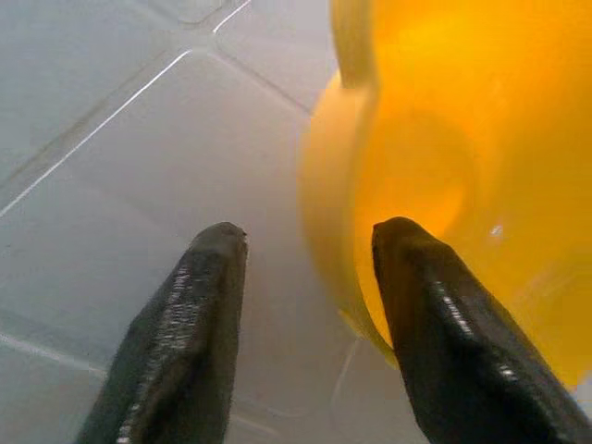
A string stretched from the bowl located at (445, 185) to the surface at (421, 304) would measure 81 millimetres.
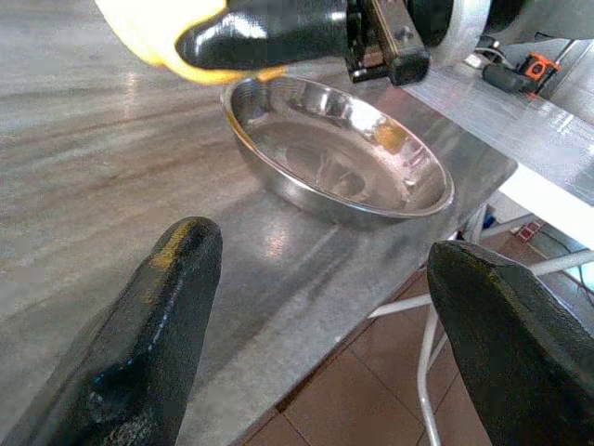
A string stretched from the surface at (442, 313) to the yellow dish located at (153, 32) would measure 147 millimetres.
